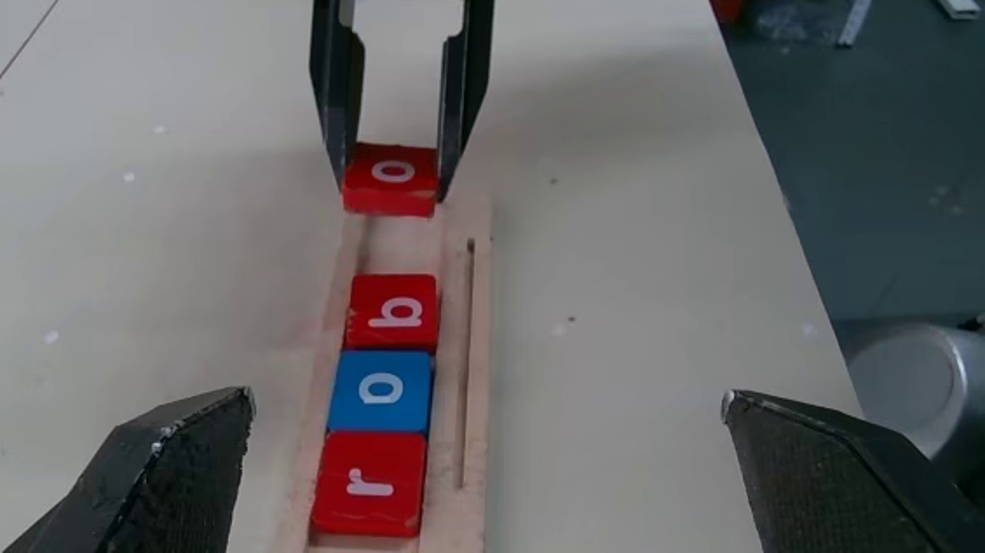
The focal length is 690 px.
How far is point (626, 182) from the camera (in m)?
0.280
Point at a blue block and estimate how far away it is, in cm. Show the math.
Position in the image: (382, 388)
Opposite edges: (333, 391), (431, 391)
Apparent size = 431 - 333 = 98 px
True size ≈ 3.1 cm
Depth = focal length · true size / apparent size = 690 · 3.1 / 98 = 21.8 cm
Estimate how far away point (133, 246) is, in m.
0.264
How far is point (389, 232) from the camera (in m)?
0.263
